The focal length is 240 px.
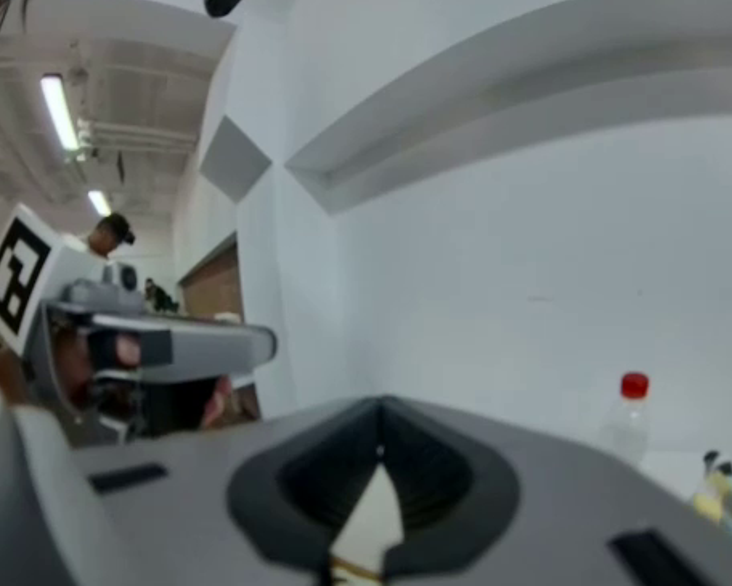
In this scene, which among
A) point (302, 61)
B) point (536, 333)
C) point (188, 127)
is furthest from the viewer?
point (188, 127)

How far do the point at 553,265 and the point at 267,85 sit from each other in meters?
0.899

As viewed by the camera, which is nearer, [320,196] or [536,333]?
[536,333]

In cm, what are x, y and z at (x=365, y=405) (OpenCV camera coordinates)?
(-0.1, 4.8, 9.9)

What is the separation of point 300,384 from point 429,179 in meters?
0.627

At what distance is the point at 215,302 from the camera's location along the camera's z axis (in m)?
2.090

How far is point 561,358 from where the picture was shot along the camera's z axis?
1.165ft

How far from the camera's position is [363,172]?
0.618 m

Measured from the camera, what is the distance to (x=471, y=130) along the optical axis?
402mm

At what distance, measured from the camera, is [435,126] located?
45.0 centimetres

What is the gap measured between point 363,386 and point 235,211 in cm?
98.6

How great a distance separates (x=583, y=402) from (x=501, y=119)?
548 mm

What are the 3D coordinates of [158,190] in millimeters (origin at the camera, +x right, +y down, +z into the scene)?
(-3846, -1822, 3485)

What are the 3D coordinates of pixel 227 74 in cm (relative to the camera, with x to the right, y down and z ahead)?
(-44.6, -67.4, 53.8)

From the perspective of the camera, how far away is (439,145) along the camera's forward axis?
0.456 m

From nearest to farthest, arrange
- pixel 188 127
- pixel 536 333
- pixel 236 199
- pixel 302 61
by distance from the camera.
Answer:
pixel 536 333 < pixel 302 61 < pixel 236 199 < pixel 188 127

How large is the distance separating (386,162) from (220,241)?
3.769 feet

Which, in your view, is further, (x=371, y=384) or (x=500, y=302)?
(x=371, y=384)

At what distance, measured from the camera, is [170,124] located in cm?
201.9

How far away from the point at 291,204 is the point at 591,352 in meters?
0.773

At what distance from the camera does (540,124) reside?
0.313 m

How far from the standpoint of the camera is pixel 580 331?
0.329 metres

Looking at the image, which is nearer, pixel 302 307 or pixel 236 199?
pixel 302 307
